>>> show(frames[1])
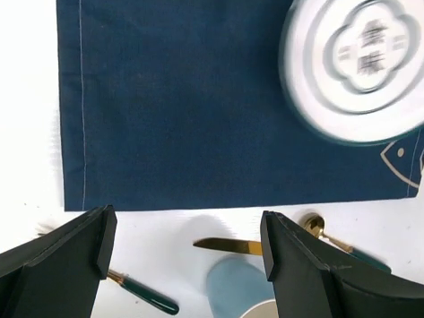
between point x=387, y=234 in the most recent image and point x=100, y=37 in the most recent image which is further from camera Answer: Point x=387, y=234 in the most recent image
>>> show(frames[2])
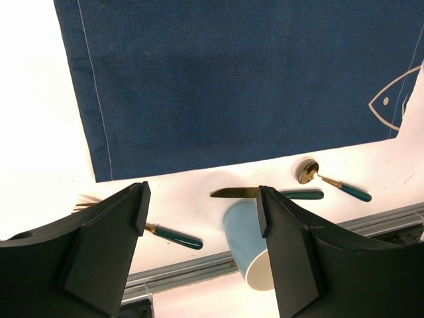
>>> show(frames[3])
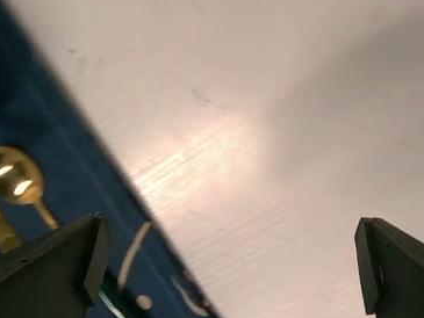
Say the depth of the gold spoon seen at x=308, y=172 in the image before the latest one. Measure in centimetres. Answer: 39.0 cm
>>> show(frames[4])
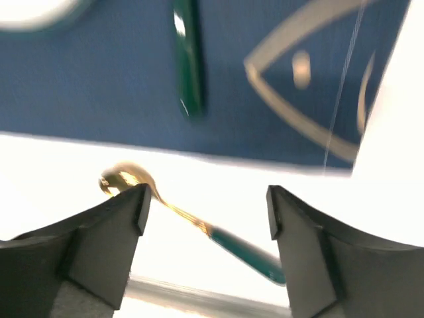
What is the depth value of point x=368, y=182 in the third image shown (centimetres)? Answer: 28.7 cm
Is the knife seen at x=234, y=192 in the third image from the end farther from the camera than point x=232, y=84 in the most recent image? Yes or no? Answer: Yes
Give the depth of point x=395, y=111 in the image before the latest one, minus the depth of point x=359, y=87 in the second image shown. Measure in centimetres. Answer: -8.4 cm
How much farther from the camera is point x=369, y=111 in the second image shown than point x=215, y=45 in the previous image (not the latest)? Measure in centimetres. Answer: 9.0 cm
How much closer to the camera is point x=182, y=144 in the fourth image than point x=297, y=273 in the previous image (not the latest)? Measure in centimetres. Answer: 12.0 cm
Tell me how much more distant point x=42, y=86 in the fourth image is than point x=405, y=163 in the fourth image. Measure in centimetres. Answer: 2.5 cm
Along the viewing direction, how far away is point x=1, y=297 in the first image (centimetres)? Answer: 6.9 cm
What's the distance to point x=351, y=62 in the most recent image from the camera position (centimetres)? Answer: 14.2 cm
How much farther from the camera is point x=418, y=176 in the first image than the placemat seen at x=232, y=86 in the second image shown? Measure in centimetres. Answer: 19.3 cm
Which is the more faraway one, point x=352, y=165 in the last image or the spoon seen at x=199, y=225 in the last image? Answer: The spoon seen at x=199, y=225 in the last image
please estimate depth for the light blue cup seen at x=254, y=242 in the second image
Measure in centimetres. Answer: 31.3 cm
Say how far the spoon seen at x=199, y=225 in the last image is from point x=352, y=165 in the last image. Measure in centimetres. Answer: 13.2 cm
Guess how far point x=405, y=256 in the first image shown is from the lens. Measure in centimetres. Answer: 53.0 cm
